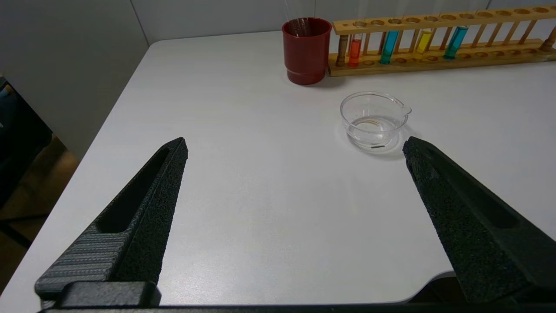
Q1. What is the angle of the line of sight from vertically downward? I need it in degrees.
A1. around 42°

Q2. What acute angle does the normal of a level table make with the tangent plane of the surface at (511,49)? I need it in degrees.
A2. around 84°

